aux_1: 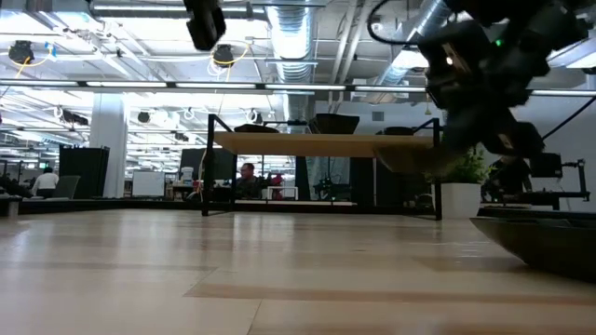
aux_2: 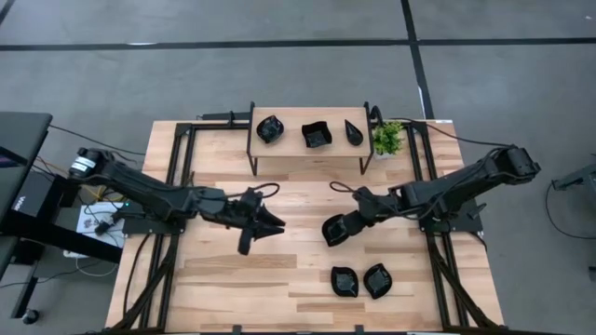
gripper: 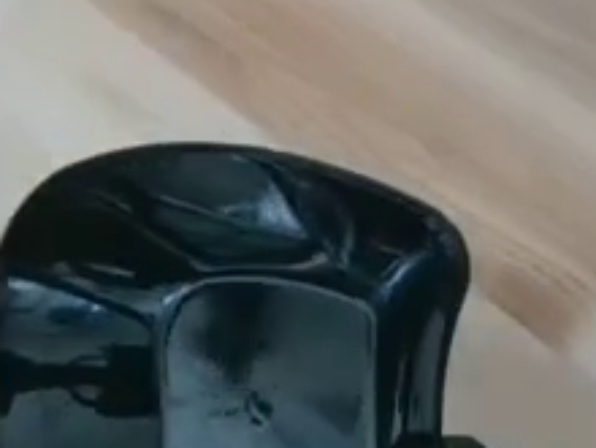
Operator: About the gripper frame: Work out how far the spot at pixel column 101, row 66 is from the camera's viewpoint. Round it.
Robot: about 26 cm
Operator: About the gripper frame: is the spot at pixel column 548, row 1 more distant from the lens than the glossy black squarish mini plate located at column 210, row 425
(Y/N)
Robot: Y
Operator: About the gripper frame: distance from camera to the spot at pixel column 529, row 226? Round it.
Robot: about 18 cm
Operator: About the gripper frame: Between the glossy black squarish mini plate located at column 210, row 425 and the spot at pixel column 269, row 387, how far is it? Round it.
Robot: about 1 cm
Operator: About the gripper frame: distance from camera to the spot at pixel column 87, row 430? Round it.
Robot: about 14 cm
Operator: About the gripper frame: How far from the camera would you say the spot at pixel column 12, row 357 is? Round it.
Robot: about 14 cm
